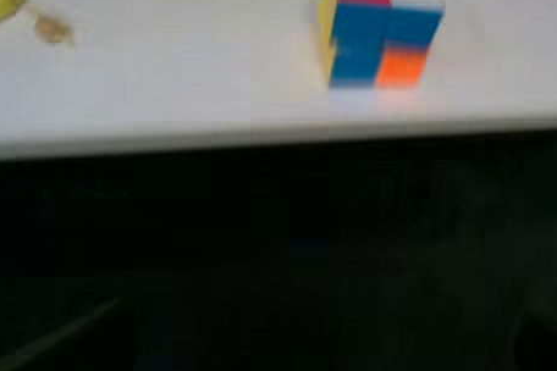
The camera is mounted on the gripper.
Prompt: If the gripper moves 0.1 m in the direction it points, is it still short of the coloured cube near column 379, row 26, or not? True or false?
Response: True.

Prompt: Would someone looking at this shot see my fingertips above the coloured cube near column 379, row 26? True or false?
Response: False.

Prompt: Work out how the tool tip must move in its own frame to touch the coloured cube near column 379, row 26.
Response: Right by 0.9 in, up by 2.0 in, forward by 5.5 in.

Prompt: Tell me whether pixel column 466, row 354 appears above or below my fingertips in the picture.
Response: Below.

